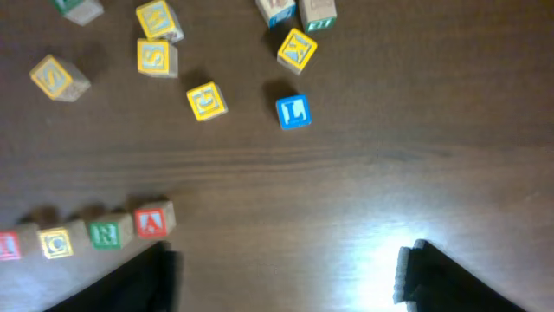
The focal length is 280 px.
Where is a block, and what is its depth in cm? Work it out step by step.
Location: (56, 76)
Opposite edges: (45, 93), (74, 65)
Span in pixels = √((74 − 45)² + (93 − 65)²) = 40 px
Real span ≈ 4.1 cm
Distance = focal length × real span / span in pixels = 280 × 4.1 / 40 = 28.7 cm
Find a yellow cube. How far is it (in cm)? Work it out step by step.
Location: (209, 104)
Opposite edges: (200, 85), (213, 117)
Span in pixels = √((213 − 200)² + (117 − 85)²) = 35 px
Real span ≈ 3.4 cm
Distance = focal length × real span / span in pixels = 280 × 3.4 / 35 = 27.2 cm
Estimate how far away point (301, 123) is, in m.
0.293
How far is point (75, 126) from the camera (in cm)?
31.8
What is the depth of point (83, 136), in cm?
31.9
